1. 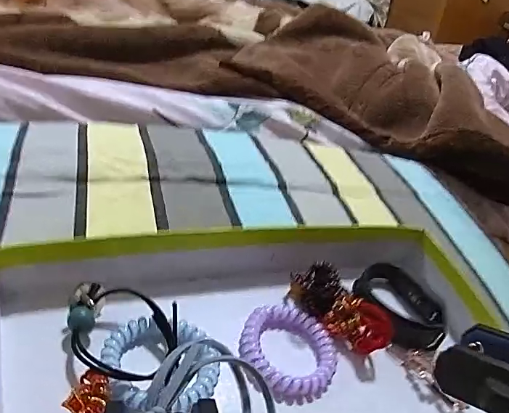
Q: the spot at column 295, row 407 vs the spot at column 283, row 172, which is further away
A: The spot at column 283, row 172
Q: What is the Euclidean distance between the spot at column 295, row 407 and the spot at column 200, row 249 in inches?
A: 3.8 inches
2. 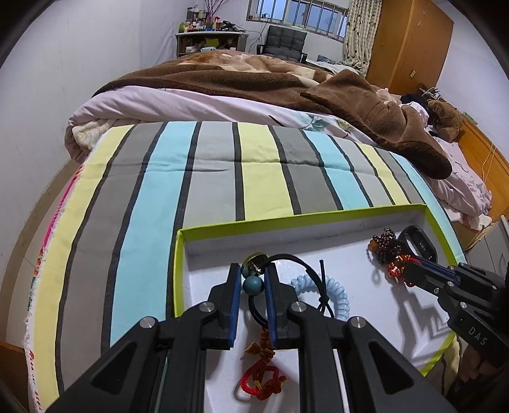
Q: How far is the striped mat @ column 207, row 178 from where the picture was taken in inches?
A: 7.4 inches
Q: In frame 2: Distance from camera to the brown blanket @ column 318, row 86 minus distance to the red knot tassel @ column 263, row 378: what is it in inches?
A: 16.7 inches
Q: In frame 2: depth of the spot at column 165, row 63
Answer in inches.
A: 20.9 inches
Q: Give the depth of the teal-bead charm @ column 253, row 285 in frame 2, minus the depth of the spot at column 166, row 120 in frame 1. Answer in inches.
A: -16.1 inches
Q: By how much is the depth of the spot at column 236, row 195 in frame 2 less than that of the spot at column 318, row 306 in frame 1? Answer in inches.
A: 2.5 inches
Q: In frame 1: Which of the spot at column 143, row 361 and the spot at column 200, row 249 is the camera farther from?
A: The spot at column 200, row 249
